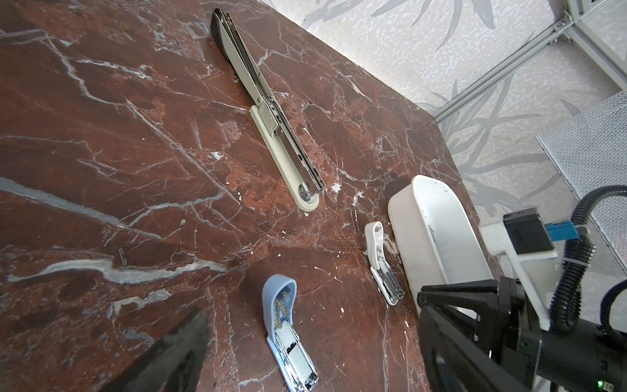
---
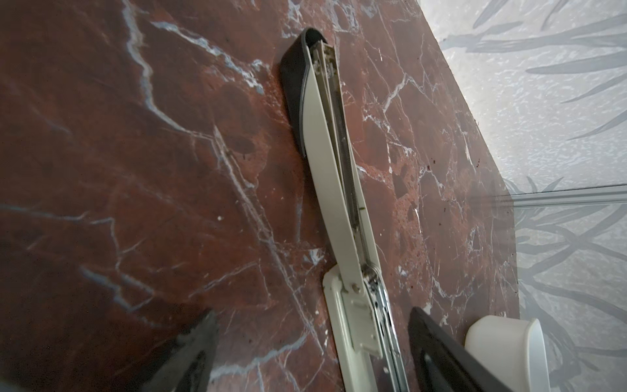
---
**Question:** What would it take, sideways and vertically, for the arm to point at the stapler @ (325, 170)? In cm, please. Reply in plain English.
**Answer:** 0.9 centimetres to the right and 4.3 centimetres up to line up with the stapler @ (325, 170).

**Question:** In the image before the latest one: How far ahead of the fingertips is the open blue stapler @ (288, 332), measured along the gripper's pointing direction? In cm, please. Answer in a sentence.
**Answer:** The open blue stapler @ (288, 332) is 6.4 centimetres ahead.

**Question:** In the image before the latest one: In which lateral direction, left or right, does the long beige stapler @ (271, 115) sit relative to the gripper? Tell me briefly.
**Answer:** Left, I think.

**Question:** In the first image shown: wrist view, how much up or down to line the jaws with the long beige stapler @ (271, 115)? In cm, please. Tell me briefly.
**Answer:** 4.6 centimetres up in the wrist view.

